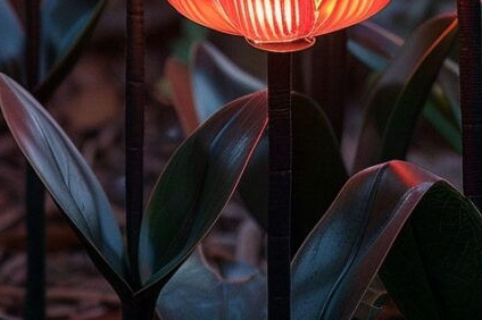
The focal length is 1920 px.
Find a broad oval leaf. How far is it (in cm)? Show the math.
Pixel: (66, 179)
Endpoints: (0, 73), (131, 291)
Size in the image = sqrt((131 - 0)**2 + (291 - 73)**2) = 254 px
Actual size ~ 11.1 cm
Depth = focal length * actual size / size in the image = 1920 * 11.1 / 254 = 83.9 cm
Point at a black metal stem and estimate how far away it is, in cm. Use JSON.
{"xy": [134, 107], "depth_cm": 86.5}
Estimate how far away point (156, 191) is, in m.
0.854
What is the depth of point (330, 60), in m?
0.949
